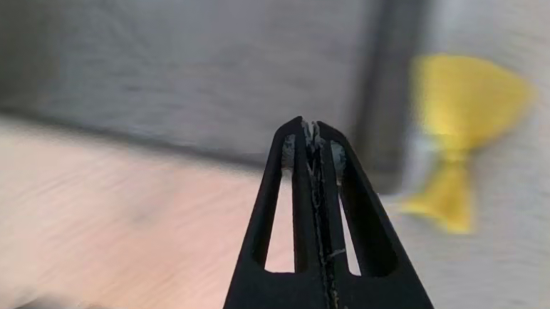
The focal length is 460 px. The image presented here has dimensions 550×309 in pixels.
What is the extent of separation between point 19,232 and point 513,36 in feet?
0.994

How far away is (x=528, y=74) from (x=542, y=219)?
3.19 inches

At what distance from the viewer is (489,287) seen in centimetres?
24.8

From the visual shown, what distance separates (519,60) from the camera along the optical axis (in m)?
0.260

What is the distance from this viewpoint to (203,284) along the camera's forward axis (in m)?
0.252

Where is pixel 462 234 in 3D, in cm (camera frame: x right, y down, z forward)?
(10.2, 4.4, 25.1)

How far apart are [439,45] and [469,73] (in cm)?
2.3

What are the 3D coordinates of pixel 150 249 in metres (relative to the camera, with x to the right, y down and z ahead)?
(-0.069, 0.053, 0.255)

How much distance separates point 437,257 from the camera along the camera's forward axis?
0.250m

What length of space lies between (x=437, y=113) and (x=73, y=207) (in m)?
0.213

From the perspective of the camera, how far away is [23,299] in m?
0.254

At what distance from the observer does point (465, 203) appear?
0.253 metres

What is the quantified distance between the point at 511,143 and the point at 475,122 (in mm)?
23

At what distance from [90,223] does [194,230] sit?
0.196 ft

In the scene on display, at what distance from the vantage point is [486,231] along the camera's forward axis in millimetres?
251

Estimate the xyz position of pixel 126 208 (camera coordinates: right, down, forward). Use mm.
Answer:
(-84, 30, 259)

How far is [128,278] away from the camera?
254 mm

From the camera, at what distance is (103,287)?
0.832 feet
